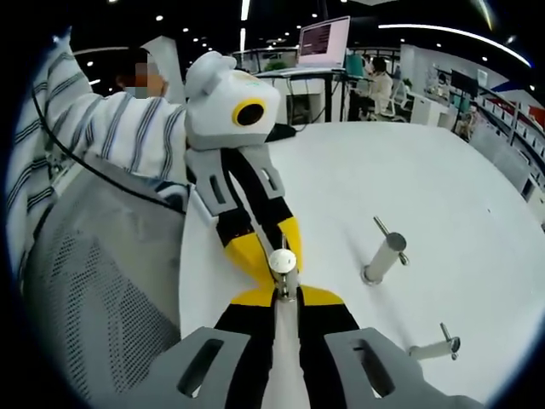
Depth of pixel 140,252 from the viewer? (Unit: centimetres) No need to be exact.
~16 centimetres.

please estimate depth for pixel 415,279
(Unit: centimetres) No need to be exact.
~15 centimetres.

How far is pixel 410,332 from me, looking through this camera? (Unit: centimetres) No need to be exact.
~11 centimetres.

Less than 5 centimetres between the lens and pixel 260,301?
No.

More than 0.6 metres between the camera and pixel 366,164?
No.

